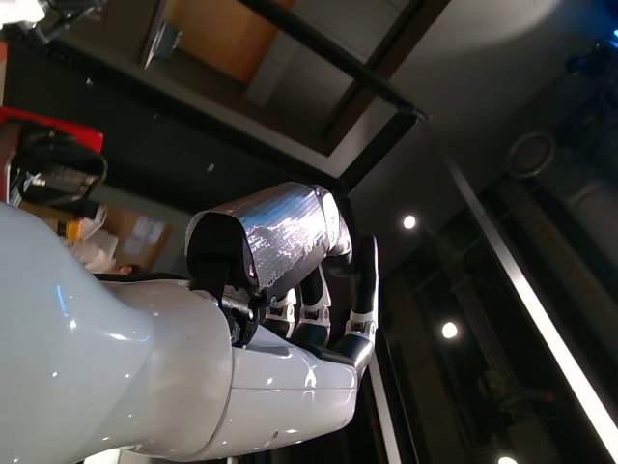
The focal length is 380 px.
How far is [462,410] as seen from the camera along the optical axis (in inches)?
125.96

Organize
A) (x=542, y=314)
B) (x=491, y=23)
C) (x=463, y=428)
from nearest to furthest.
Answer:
(x=542, y=314) → (x=491, y=23) → (x=463, y=428)

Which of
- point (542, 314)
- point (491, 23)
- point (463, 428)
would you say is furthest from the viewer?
point (463, 428)

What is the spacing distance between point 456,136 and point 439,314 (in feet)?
5.47

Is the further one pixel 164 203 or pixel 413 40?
pixel 164 203

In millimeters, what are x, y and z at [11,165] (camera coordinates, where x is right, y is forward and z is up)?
(-1236, 1543, 279)

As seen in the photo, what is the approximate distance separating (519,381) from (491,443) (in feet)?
1.75

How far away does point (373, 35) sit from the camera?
265.7cm

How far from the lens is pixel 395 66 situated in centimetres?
260.4

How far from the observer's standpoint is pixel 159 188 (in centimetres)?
341.0

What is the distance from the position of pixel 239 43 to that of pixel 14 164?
1.75 m

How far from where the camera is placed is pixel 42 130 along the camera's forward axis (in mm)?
1529

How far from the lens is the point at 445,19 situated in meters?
2.37

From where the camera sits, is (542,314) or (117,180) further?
(117,180)

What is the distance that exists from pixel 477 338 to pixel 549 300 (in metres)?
0.68

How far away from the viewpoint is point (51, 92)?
2.81 meters

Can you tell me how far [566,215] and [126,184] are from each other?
363.6cm

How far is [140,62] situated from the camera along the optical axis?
2411 millimetres

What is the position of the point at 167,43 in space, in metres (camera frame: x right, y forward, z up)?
(-0.964, 2.507, 1.269)

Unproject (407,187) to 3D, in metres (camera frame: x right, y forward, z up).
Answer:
(0.884, 3.521, 0.434)

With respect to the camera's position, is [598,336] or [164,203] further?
[164,203]

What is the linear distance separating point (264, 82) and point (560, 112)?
7.594 ft

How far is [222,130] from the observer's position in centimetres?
87.2
